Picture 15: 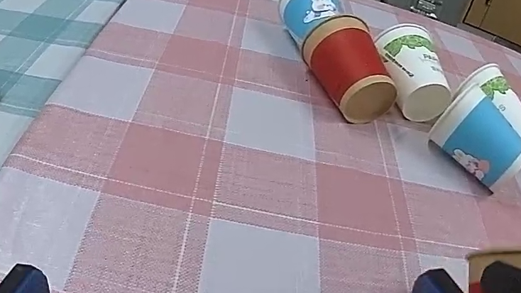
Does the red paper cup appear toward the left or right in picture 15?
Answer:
Right.
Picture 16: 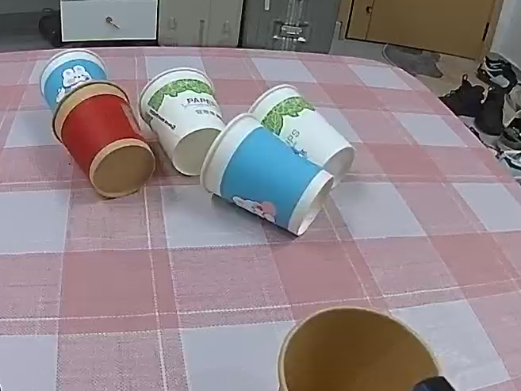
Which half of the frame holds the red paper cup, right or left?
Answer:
Left.
